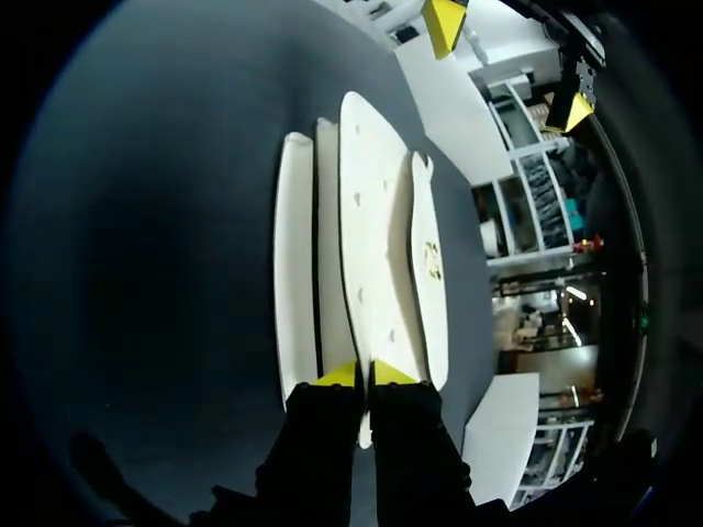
What is the Euclidean distance between pixel (x=452, y=335) and pixel (x=244, y=240)? Give it in centimeters. Digits only. Answer: 31.0
What distance is pixel (x=234, y=113) from the camera at? Give it in centimeters. Digits only. Answer: 11.7
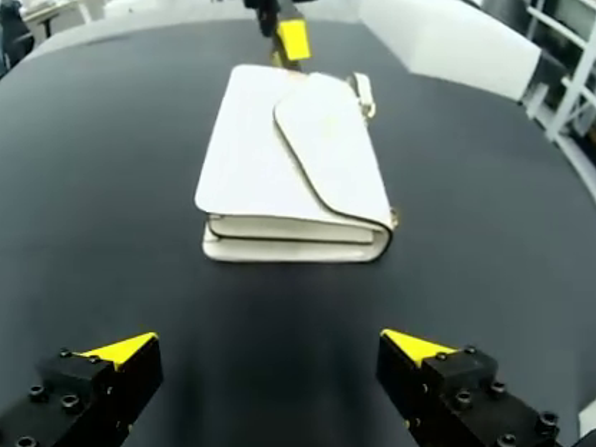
What is the Euclidean distance between pixel (x=354, y=13) and pixel (x=347, y=429)? Give it in centimeters. Digits only. Answer: 94.8
What distance is pixel (x=244, y=86) from the camera at? Give it in centimeters. Digits only. Answer: 26.1
